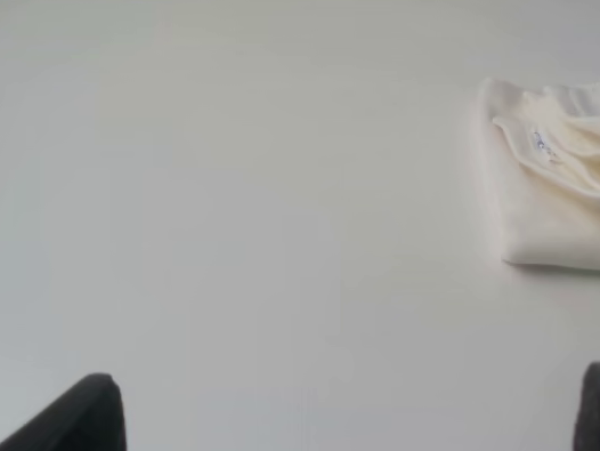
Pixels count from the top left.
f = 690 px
(1) At what distance from the camera does the spot at [459, 365] appear, in m? Reply in plain English.
Solution: 0.411 metres from the camera.
(2) At what distance from the camera does the spot at [40, 267] appear, in m? Reply in plain English.
Solution: 0.459 metres from the camera.
(3) At what distance from the camera does the spot at [321, 415] appear, in m? Reply in plain English.
Solution: 0.392 metres from the camera.
(4) At what distance from the camera does the spot at [238, 297] appear, in m? Reply in plain English.
Solution: 0.442 metres from the camera.
(5) At what distance from the camera does the spot at [489, 441] appear, in m? Reply in plain English.
Solution: 0.382 metres from the camera.
